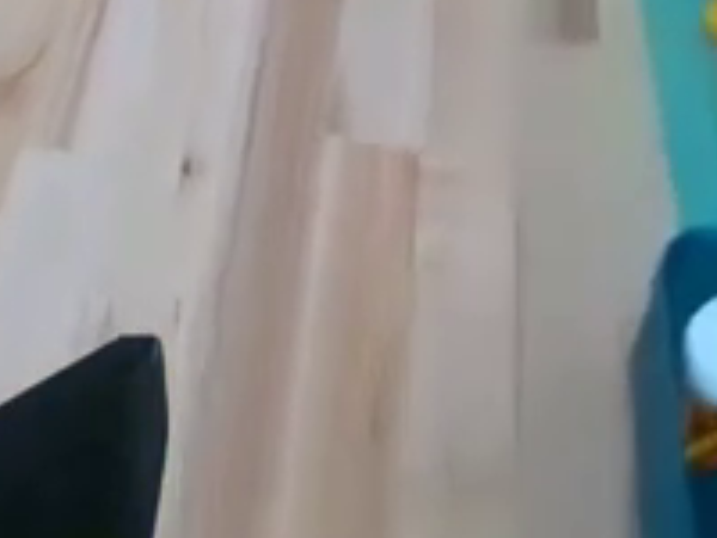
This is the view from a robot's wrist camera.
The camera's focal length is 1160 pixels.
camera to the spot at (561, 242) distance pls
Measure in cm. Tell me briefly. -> Approximately 52.1cm.
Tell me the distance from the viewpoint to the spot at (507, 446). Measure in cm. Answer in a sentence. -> That's 46.5cm.
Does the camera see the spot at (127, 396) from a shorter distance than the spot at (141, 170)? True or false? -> true
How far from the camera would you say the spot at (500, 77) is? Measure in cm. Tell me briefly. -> 56.8cm.
